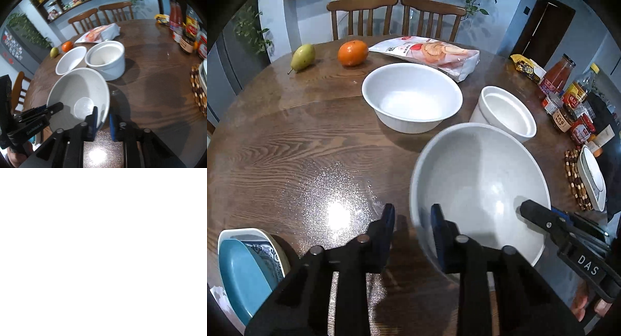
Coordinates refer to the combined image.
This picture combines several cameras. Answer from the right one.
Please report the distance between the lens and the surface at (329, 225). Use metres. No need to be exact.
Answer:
approximately 0.13 metres
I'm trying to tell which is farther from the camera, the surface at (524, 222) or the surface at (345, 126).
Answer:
the surface at (345, 126)
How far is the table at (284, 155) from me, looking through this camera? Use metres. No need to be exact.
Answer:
approximately 0.15 metres
